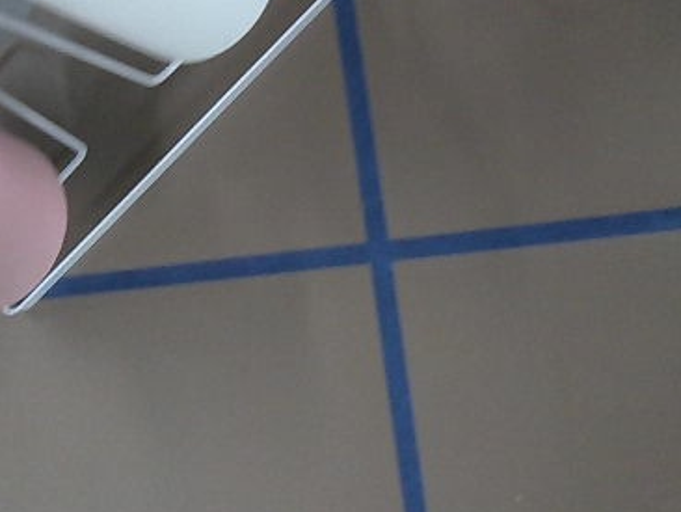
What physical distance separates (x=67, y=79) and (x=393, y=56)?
0.15 meters

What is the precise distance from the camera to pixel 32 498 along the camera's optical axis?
1.338ft

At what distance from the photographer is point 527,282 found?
0.39 m

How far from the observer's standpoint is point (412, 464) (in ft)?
1.30

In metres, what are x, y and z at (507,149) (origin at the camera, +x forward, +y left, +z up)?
(0.389, -0.073, 0.047)

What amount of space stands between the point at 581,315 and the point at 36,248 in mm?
232

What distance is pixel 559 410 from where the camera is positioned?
0.39 m

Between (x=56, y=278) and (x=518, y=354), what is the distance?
21.4cm

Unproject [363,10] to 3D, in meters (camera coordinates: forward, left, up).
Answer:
(0.390, -0.011, 0.111)

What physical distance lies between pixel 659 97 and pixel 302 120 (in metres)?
0.15

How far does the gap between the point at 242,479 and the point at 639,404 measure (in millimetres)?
178

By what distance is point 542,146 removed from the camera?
38.8cm

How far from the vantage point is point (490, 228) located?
1.281 ft

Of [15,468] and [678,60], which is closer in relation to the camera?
[678,60]

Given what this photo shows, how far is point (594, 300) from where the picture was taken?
389 millimetres

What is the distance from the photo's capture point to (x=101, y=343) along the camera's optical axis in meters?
0.40

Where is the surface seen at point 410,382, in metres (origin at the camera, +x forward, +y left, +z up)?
(0.395, -0.031, -0.057)

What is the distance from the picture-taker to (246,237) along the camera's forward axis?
39.7 centimetres

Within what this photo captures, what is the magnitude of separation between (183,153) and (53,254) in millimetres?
88
